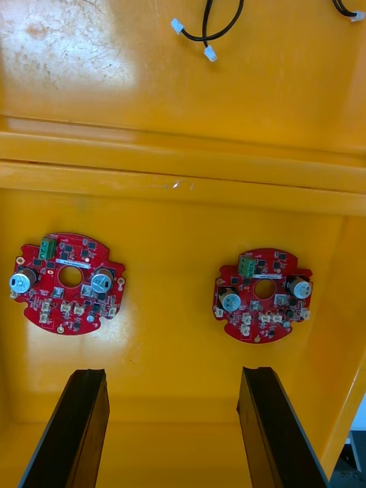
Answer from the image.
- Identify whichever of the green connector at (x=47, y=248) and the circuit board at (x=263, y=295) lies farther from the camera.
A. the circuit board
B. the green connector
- A
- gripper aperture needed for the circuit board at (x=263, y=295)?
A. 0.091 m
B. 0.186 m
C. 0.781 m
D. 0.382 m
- A
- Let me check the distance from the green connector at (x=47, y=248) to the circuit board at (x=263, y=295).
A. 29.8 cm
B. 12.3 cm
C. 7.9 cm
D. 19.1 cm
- D
